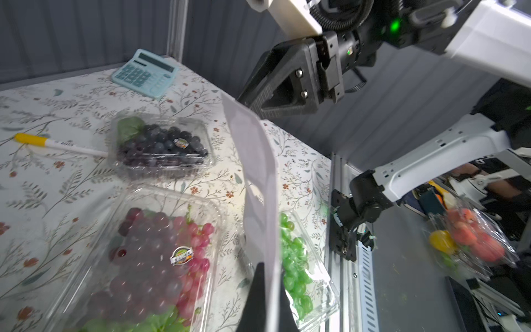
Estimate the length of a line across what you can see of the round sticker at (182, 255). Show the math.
Physical span ~ 2.3 cm
Edge pixels: (172, 255), (192, 255)
Span in the image = 192 - 172 = 20 px
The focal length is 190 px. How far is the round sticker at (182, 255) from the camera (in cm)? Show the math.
Distance = focal length * physical span / span in the image = 190 * 2.3 / 20 = 21.8 cm
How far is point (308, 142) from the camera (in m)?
0.767
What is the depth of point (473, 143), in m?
0.318
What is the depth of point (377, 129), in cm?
65.8
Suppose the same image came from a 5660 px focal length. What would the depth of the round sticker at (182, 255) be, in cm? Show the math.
Distance = focal length * physical span / span in the image = 5660 * 2.3 / 20 = 650.9 cm
